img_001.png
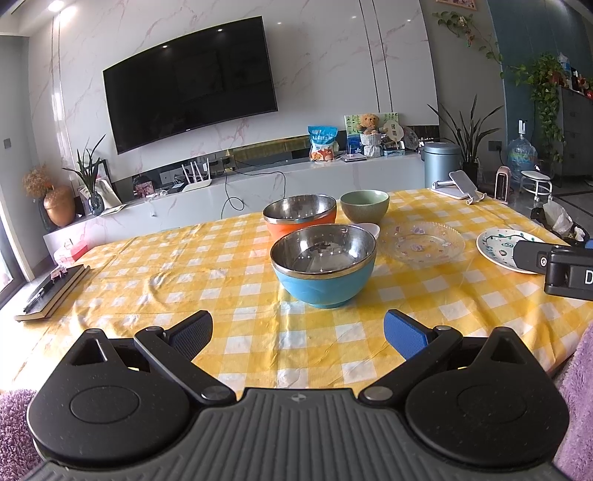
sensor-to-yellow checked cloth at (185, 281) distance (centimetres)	44.1
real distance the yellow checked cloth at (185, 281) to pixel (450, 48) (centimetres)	232.8
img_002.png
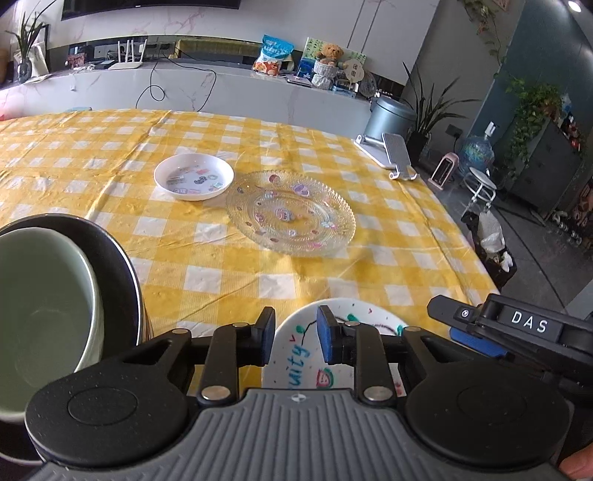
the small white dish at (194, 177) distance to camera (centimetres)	31.7
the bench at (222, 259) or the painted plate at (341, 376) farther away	bench
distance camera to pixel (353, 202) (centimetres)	37.5
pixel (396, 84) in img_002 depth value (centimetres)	157.7
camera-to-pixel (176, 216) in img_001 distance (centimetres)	169.6
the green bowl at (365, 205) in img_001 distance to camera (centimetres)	47.9
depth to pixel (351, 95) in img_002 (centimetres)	147.0
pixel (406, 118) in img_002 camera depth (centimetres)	129.3
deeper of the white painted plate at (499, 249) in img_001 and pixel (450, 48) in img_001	pixel (450, 48) in img_001
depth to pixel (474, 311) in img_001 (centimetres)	26.9
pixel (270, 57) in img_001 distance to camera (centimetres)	151.2
